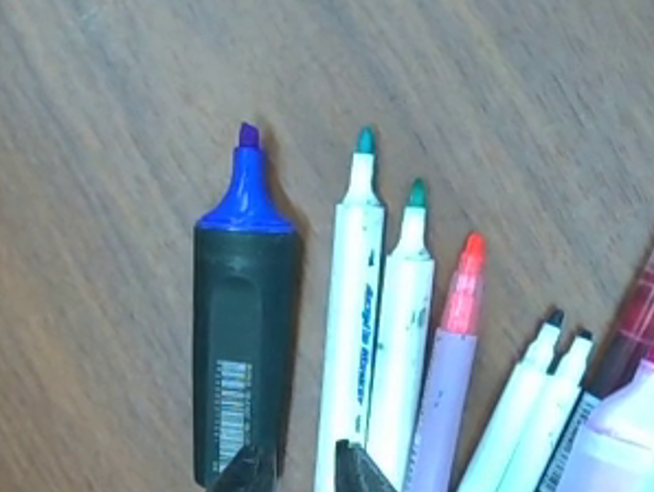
What's the depth of pixel (5, 266) in this frame? No need to be exact.
=> 0.25 m.
Depth estimate for pixel (576, 288), please. No need to be exact.
=> 0.23 m.
the camera and pixel (639, 337) more than 0.1 m apart? Answer yes or no.
=> Yes.
does pixel (339, 23) sit further than 0.3 m away from the lens
Answer yes or no.
=> No.
What's the distance from my viewpoint to pixel (393, 266)? No need to be exact.
=> 0.23 m.
How far off is pixel (530, 211) from whoever took this picture? No need to be exact.
=> 0.23 m.
camera to pixel (128, 60) distance pls
No need to be exact.
=> 0.24 m.
Estimate the distance that separates pixel (5, 266) and pixel (639, 337). No need to be exact.
=> 0.18 m.
